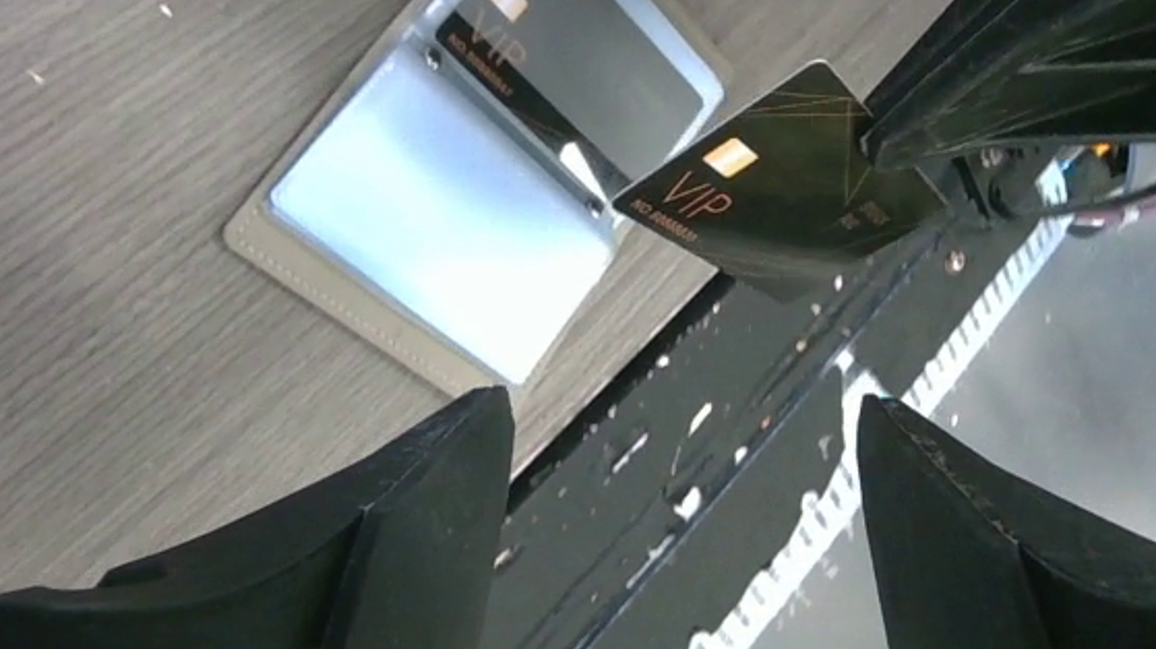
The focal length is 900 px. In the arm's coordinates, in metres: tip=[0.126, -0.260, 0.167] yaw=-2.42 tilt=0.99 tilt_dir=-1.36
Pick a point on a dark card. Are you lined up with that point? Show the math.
Dark card: at (772, 199)
Spot straight below the gripper: (385, 334)
Gap right in the image ≈ 0.051 m
Gap up in the image ≈ 0.037 m
Image right, in the arm's axes = (cos(yaw), sin(yaw)) = (cos(-2.42), sin(-2.42)) = (-0.751, -0.661)
Image up, in the arm's axes = (-sin(yaw), cos(yaw)) = (0.661, -0.751)
Move = gap right · image right + gap up · image up = 0.051 · (-0.751, -0.661) + 0.037 · (0.661, -0.751) = (-0.014, -0.061) m
Goal = tip + move = (0.126, -0.260) + (-0.014, -0.061) = (0.112, -0.321) m
Length of the move = √((-0.014)² + (-0.061)²) = 0.063 m
Lined up (within 0.02 m)? 0.063 ≥ 0.02, so no
